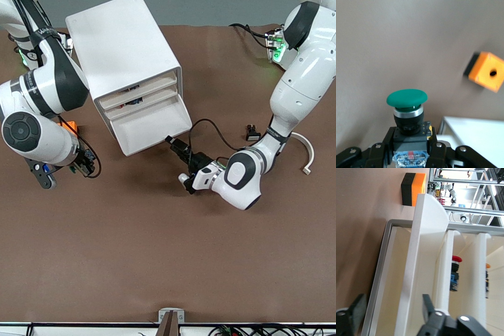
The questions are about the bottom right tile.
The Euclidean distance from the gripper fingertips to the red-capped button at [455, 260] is 19.7 cm.
